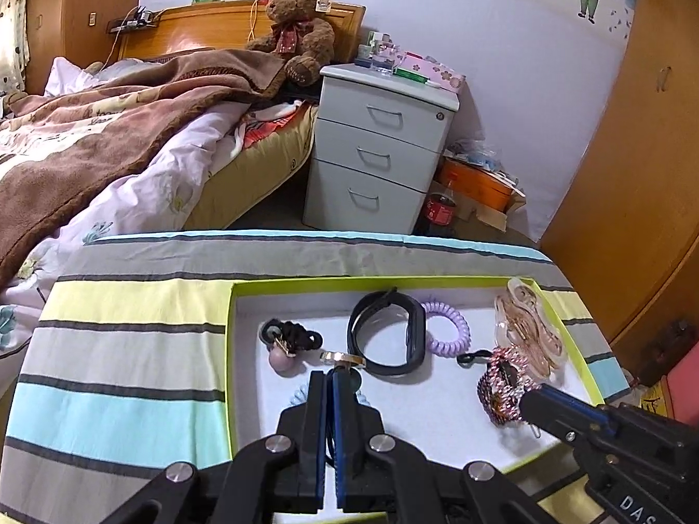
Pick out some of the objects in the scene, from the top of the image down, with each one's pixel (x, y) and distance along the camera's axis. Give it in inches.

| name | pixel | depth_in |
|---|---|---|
| gray drawer cabinet | [380, 138] | 33.2 |
| orange box | [474, 183] | 40.7 |
| black hair tie | [293, 336] | 7.9 |
| purple spiral hair tie | [460, 345] | 9.1 |

